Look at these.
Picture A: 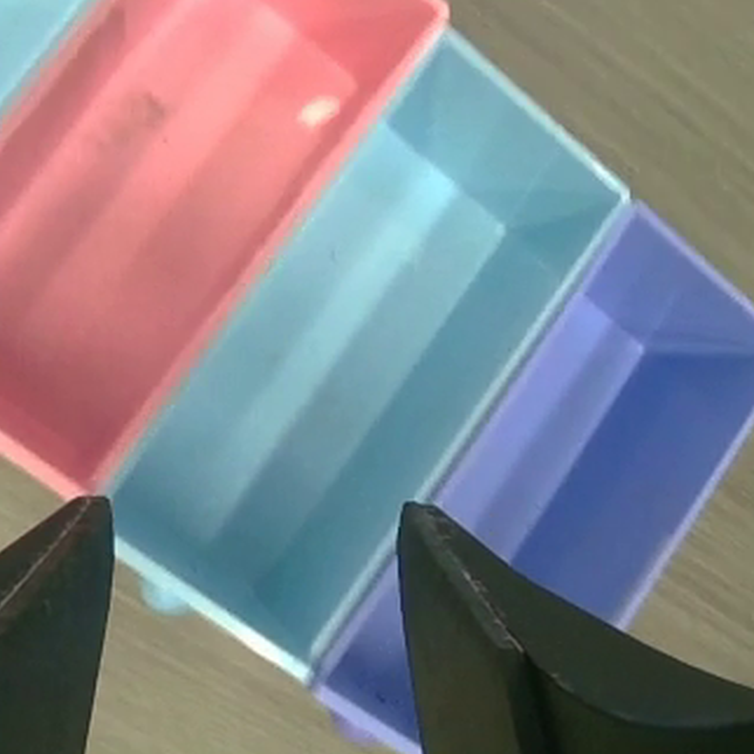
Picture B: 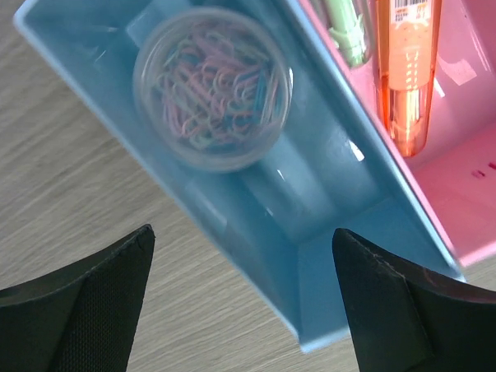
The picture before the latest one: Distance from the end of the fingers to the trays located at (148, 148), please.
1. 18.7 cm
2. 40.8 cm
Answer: 1
